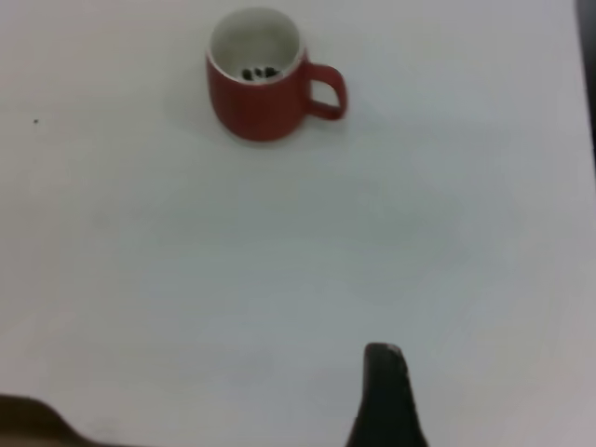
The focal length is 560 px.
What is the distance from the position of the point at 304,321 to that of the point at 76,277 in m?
0.195

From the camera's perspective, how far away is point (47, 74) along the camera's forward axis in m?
0.558

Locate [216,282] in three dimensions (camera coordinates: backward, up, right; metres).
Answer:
(-0.477, -0.046, -0.064)

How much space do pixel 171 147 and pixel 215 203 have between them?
0.072 metres

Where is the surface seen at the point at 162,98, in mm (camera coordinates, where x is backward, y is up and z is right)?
(-549, 126, -126)

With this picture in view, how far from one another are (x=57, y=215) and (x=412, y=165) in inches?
12.60

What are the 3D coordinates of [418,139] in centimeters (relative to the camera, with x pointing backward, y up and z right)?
(-53.3, 8.4, 11.8)

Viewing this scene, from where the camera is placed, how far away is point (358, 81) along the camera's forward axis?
55.8 cm

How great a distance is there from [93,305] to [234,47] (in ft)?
0.832

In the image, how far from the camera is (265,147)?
1.733ft

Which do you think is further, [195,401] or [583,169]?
[583,169]

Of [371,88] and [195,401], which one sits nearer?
[195,401]

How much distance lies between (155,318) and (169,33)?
0.296 metres

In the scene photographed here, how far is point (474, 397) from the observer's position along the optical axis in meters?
0.443

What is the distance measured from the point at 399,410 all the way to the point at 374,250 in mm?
397

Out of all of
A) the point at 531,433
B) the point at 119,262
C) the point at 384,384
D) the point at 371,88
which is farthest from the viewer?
the point at 371,88

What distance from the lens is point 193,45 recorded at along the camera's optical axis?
0.574 meters

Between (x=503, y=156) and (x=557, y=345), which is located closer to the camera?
(x=557, y=345)

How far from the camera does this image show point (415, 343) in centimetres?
45.9

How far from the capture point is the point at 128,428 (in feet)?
1.415

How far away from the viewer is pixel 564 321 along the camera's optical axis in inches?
18.37

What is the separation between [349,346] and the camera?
457mm

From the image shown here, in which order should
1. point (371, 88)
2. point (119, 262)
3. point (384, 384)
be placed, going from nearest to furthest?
point (384, 384) < point (119, 262) < point (371, 88)
